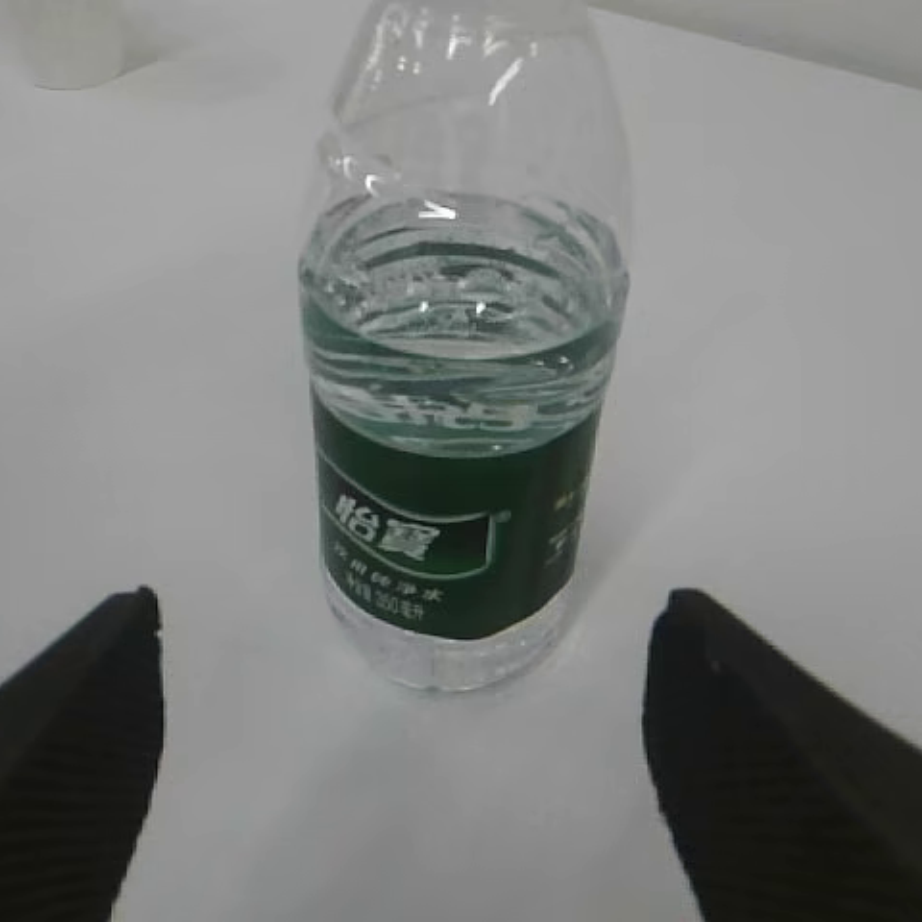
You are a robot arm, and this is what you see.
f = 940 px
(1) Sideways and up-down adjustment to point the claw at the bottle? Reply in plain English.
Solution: The move is 0.5 inches right and 1.3 inches up.
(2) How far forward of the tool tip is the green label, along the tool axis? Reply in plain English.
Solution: 2.2 inches along the approach axis.
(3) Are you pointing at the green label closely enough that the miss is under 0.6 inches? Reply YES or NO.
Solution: NO
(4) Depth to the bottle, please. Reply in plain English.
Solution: It's 5.9 inches away.
